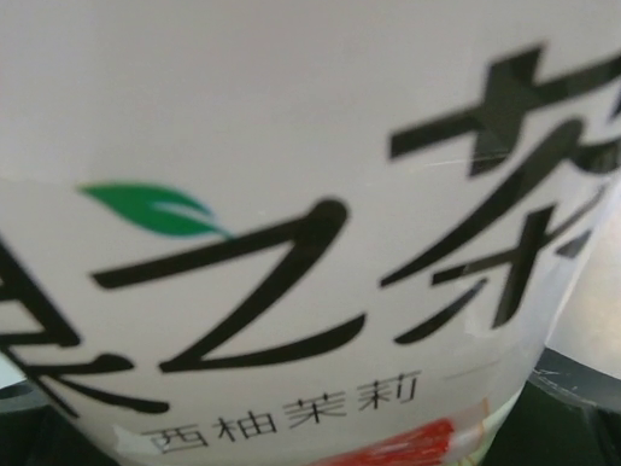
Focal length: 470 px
For this image, determine the depth of the label seen at (305, 192). Around 5.0 cm.
Distance of pixel (458, 411) relative to the label seen at (305, 192)? I'd say 4.7 cm.
Say the depth of pixel (51, 413). 6.6 cm or so.
quick check: pixel (265, 69) or pixel (330, 447) closer to cam? Going with pixel (265, 69).
Is distance camera to pixel (458, 411) smaller than 5.2 cm? True or false? false
